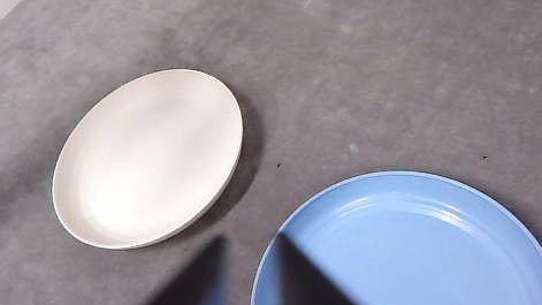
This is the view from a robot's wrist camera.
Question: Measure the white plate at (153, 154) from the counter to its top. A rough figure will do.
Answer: I'd say 22 mm.

